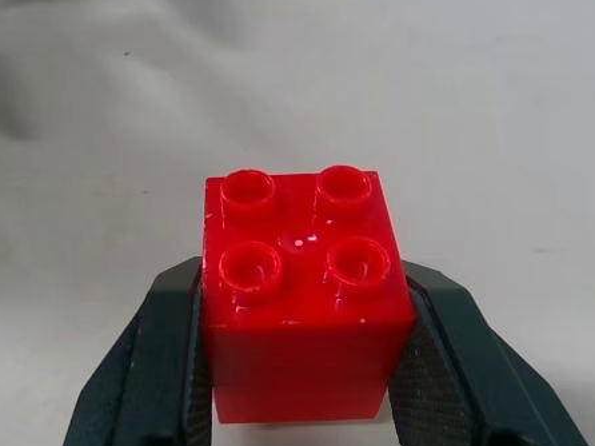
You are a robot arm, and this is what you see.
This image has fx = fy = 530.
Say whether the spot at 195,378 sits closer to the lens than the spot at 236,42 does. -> Yes.
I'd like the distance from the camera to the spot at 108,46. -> 0.179 meters.
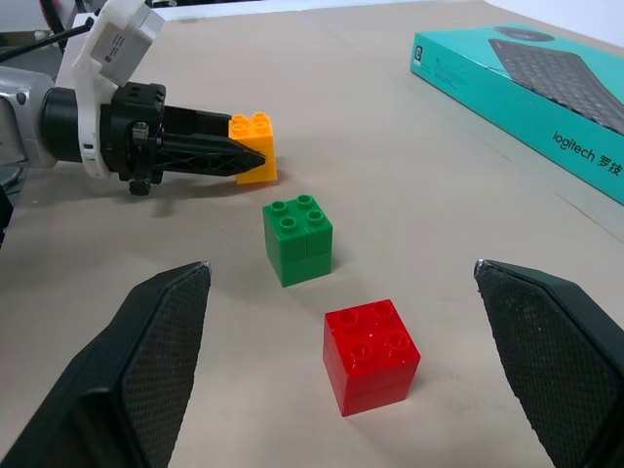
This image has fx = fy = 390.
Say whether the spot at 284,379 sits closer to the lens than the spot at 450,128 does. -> Yes.
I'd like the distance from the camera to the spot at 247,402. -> 0.170 meters.
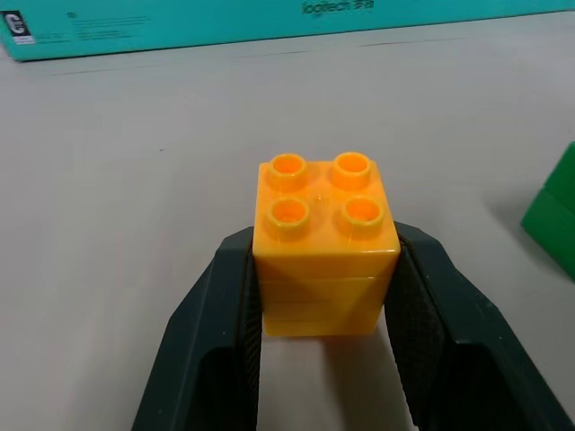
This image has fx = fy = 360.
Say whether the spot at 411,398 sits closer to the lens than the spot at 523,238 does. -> Yes.
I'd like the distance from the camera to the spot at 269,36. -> 0.272 meters.
